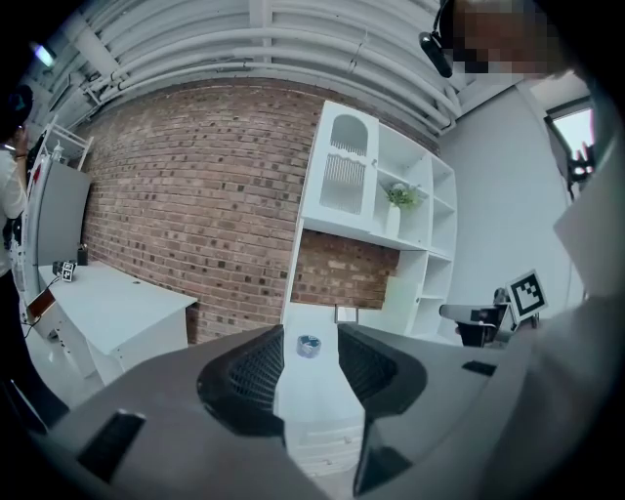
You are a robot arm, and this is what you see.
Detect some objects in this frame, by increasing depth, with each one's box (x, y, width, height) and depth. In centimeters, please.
1. white cabinet: [286, 102, 171, 234], 59.5 cm
2. green potted plant: [386, 183, 35, 55], 68.0 cm
3. white vase: [386, 204, 15, 34], 72.2 cm

